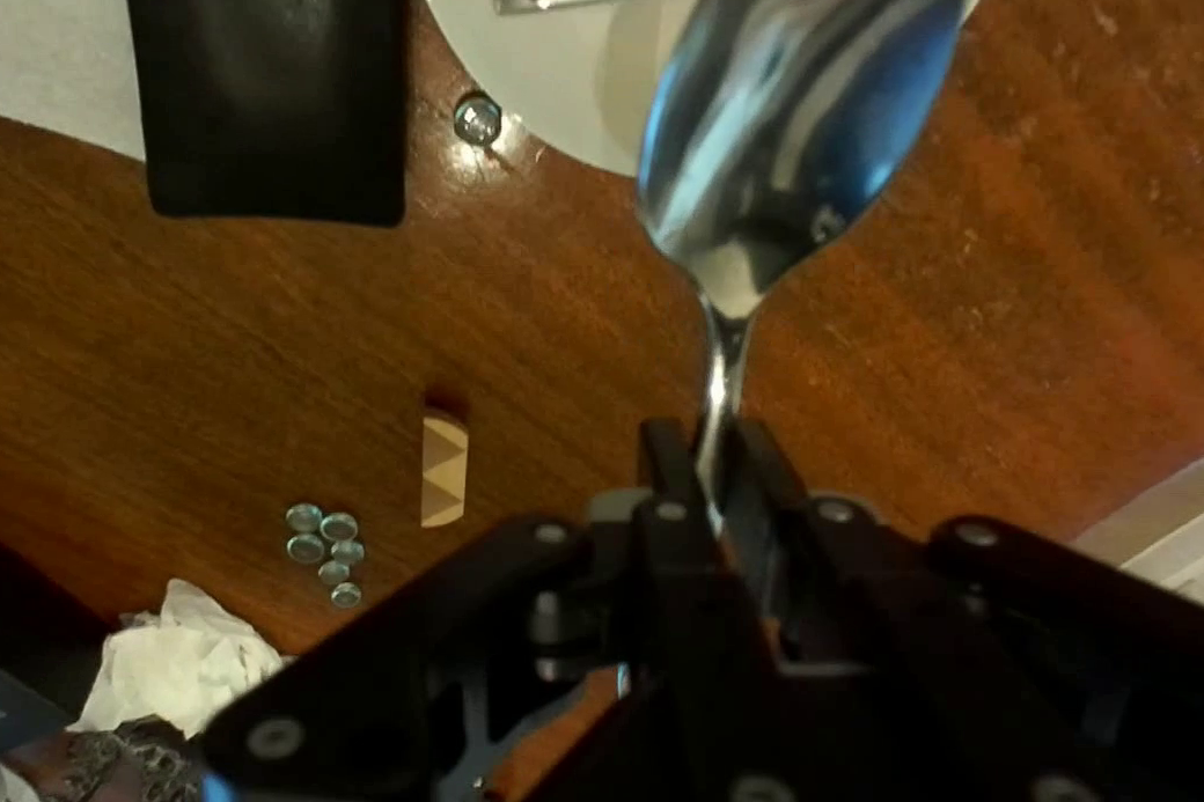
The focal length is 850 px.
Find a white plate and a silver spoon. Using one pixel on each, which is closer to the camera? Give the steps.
White plate: at (567, 65), depth ~ 33.7 cm
Silver spoon: at (804, 74), depth ~ 12.6 cm
Depths: 12.6 < 33.7
Closer: silver spoon
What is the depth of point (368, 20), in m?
0.322
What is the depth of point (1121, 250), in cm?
41.8
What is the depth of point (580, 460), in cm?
47.9
